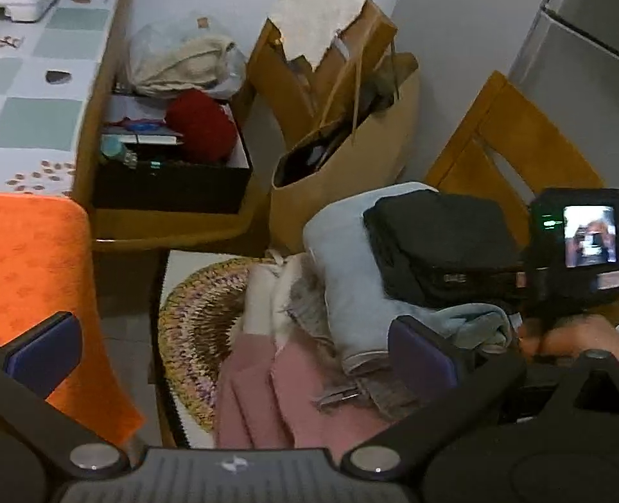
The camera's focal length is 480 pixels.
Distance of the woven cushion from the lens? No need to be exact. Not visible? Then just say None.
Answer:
Roughly 758 mm from the viewpoint.
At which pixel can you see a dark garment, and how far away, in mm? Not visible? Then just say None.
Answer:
column 437, row 247, 566 mm
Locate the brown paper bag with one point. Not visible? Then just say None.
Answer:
column 347, row 158
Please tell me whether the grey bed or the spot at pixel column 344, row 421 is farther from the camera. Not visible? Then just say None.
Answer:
None
